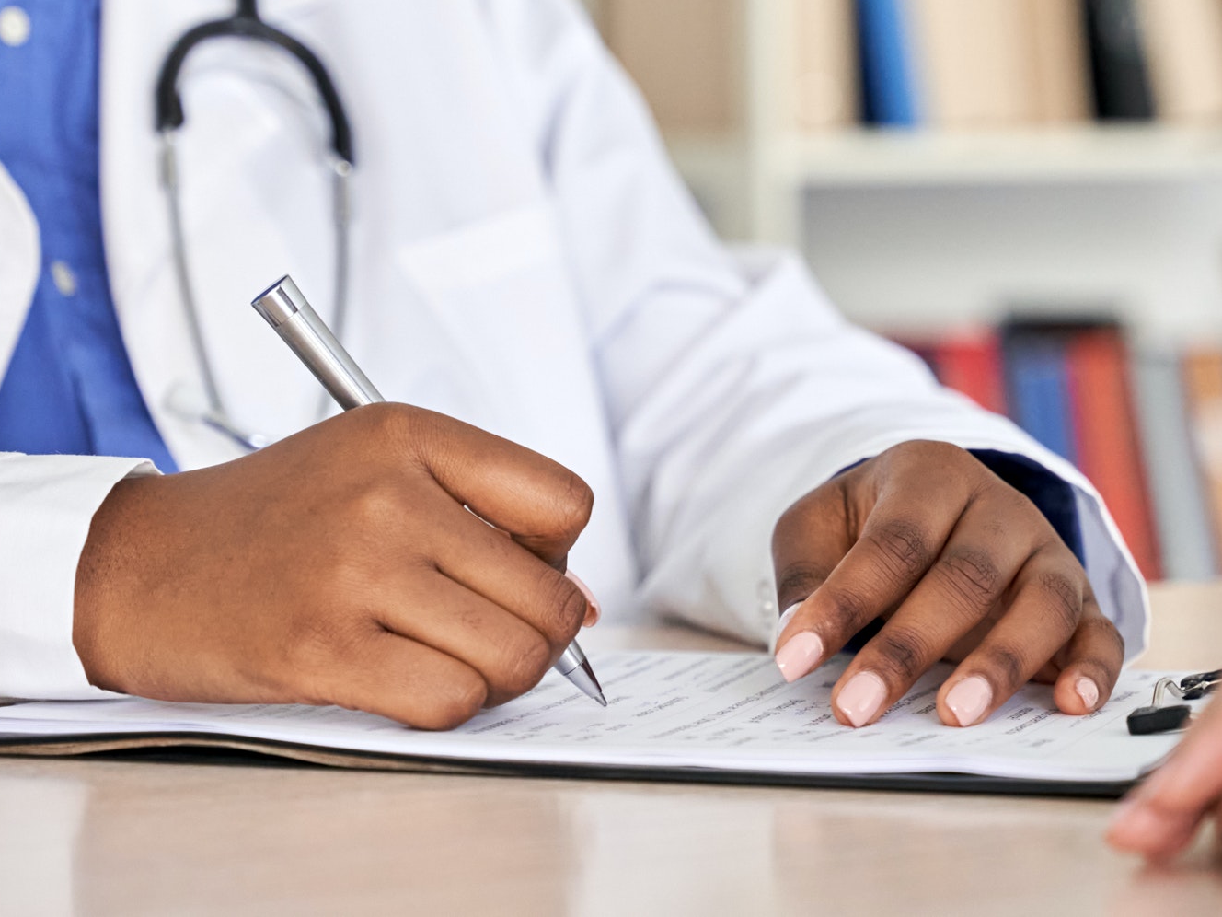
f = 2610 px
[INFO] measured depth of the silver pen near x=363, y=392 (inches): 27.2
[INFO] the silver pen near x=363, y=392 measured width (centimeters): 1.0
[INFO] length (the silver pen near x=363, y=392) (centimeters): 14.0
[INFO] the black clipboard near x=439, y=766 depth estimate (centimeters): 62.6
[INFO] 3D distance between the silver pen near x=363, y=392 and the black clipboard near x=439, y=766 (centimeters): 11.3
